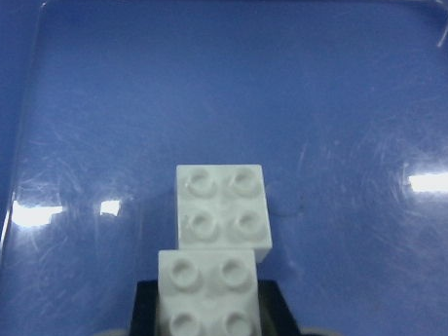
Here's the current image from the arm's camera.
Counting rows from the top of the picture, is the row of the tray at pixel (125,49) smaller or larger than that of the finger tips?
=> smaller
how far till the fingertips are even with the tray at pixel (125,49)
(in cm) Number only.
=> 6.9
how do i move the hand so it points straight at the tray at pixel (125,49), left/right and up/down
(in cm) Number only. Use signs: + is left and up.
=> (3.6, 10.0)
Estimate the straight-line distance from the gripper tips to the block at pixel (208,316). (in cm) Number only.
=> 2.0
